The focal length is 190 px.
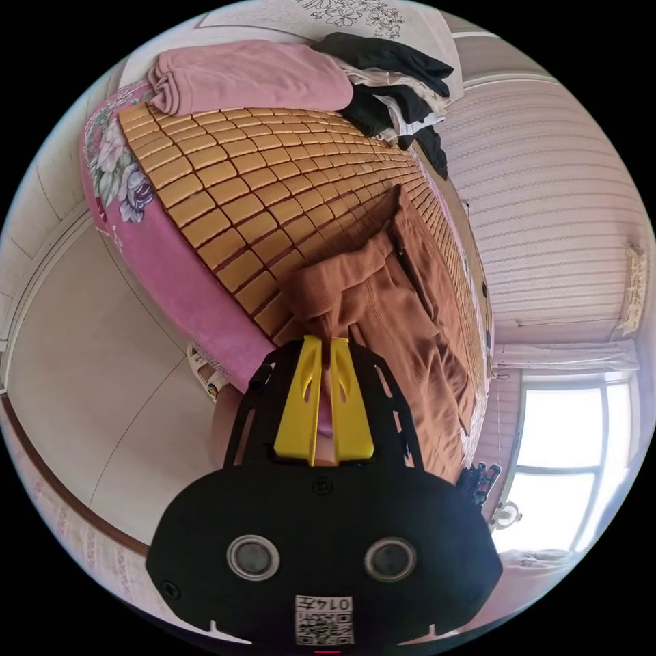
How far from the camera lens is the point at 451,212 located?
0.868 metres

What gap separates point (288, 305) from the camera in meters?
0.187

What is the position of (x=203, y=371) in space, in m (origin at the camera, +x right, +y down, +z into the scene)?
(-0.418, 0.120, 0.551)

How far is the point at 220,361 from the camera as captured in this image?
0.607ft

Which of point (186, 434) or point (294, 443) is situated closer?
point (294, 443)

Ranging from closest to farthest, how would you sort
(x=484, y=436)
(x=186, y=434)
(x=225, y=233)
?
1. (x=225, y=233)
2. (x=186, y=434)
3. (x=484, y=436)

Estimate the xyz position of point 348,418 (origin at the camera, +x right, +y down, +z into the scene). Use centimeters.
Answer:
(0.7, 3.4, 7.3)

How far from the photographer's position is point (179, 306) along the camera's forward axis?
154 millimetres

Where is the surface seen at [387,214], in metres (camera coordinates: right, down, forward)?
(0.114, -0.239, 0.331)

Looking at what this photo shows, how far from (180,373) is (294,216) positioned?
2.089ft

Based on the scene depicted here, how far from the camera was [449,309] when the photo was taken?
0.552 meters

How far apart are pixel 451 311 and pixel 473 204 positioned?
1788 mm

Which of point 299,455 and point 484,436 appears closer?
point 299,455

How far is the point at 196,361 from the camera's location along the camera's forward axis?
1.797 ft

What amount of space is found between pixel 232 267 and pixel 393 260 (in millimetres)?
257

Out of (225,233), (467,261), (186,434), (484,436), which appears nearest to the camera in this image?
(225,233)

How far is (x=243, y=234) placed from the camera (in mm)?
163

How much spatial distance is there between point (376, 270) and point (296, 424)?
23.7cm

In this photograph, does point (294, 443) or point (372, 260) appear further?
point (372, 260)

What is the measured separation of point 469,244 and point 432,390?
1.450m

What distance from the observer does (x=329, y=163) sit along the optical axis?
0.243 meters

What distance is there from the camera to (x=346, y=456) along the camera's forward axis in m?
0.060

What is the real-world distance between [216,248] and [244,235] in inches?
1.23
